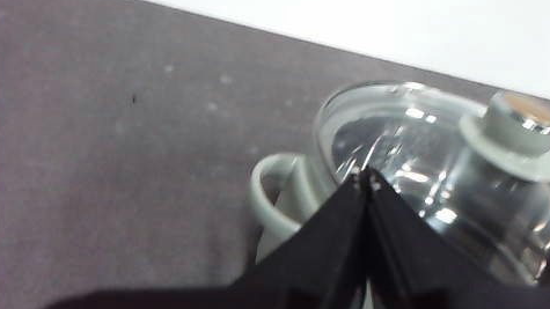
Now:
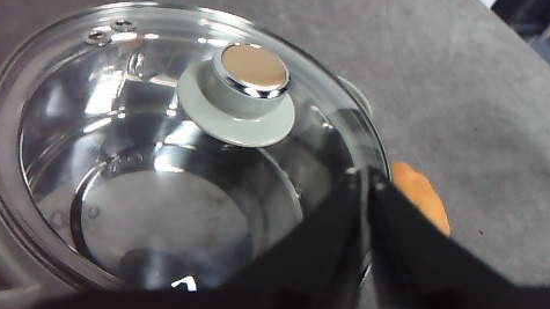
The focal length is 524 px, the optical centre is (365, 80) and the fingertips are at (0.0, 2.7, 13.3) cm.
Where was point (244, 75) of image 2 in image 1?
[524, 110]
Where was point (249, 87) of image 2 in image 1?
[527, 122]
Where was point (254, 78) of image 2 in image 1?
[532, 113]
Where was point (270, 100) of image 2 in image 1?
[543, 136]
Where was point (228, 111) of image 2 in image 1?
[506, 144]
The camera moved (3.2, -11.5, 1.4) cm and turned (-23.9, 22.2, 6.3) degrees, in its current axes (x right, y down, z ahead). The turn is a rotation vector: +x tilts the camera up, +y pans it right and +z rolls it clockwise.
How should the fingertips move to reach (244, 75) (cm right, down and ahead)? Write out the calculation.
Same point in image 1: (524, 110)
Lens distortion: small
Corrected for the turn = (524, 110) rotated by (23.9, -22.2, -6.3) degrees = (307, -123)
Parallax in y = -123 - 75 = -198 px
Pixels from centre = -123 - 80 = -203 px
Depth = (focal length × move down - pixels from centre × move ahead) / parallax = (524 × (-11.5) - (-203) × 1.4) / (-198) = (-6026 - (-284.2)) / (-198) = -5741.8 / (-198) = 29.0 cm
Right of the camera = (x - centre x) × depth / focal length = (244 - 365) × 29.0 / 524 = -6.7 cm
Down from the camera = (y - centre y) × depth / focal length = (75 - 80) × 29.0 / 524 = -0.3 cm
From the fingertips = (right, down, depth) - fingertips = (-6.7, -0.3, 29.0) - (0.0, 2.7, 13.3) = (-6.7, -3.0, 15.7) cm
If I closed now, would that point be between the fingertips? no
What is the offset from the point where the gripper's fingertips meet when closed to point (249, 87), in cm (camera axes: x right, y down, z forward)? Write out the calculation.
Same point in image 1: (527, 122)
Lens distortion: small
Corrected for the turn = (527, 122) rotated by (23.9, -22.2, -6.3) degrees = (311, -110)
Parallax in y = -110 - 87 = -197 px
Pixels from centre = -110 - 80 = -190 px
Depth = (focal length × move down - pixels from centre × move ahead) / parallax = (524 × (-11.5) - (-190) × 1.4) / (-197) = (-6026 - (-266)) / (-197) = -5760 / (-197) = 29.2 cm
Right of the camera = (x - centre x) × depth / focal length = (249 - 365) × 29.2 / 524 = -6.5 cm
Down from the camera = (y - centre y) × depth / focal length = (87 - 80) × 29.2 / 524 = 0.4 cm
From the fingertips = (right, down, depth) - fingertips = (-6.5, 0.4, 29.2) - (0.0, 2.7, 13.3) = (-6.5, -2.3, 15.9) cm
If I closed now, would that point be between the fingertips? no
